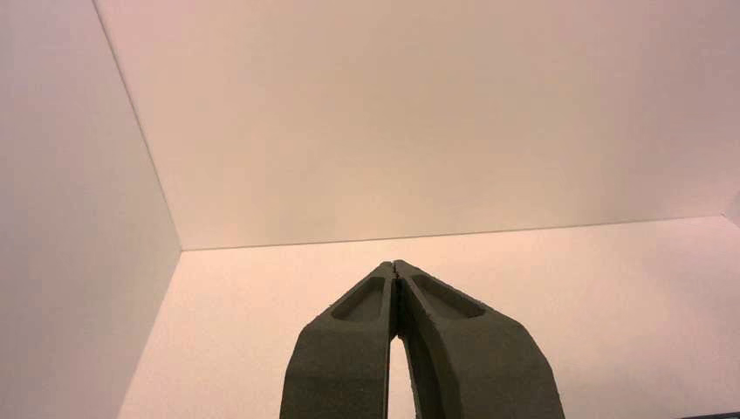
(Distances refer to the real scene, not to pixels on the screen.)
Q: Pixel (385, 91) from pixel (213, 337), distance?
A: 44 centimetres
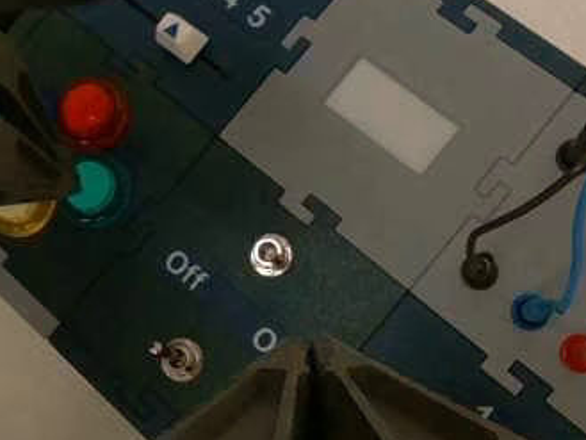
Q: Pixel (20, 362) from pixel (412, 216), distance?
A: 23 centimetres
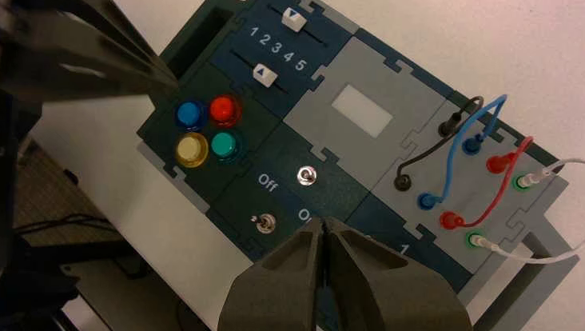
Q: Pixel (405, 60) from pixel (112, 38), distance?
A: 22 centimetres
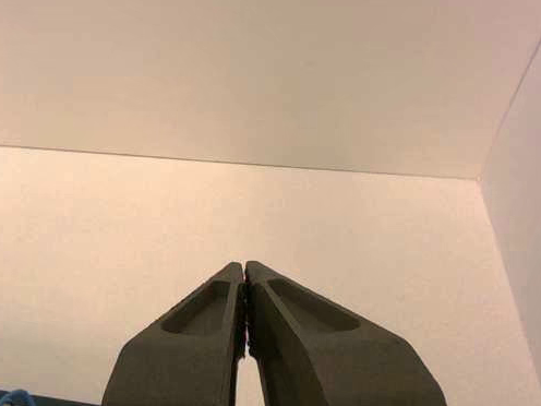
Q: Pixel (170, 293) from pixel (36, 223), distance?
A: 22 centimetres
